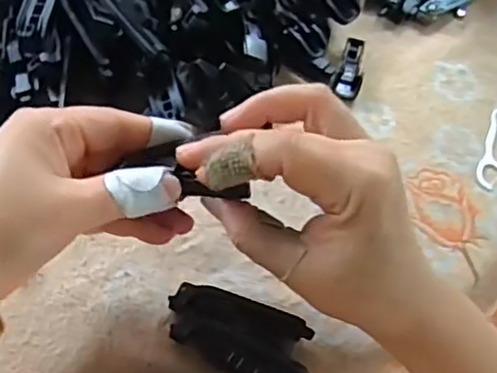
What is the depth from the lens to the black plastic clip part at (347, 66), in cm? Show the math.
Edges: (359, 39), (341, 100)
Physical size across the line of sight: about 4.3 cm
Size in the image = sqrt((359 - 341)^2 + (100 - 39)^2) = 64 px
Focal length: about 610 px
Distance from the camera = focal length * physical size / size in the image = 610 * 4.3 / 64 = 41.0 cm
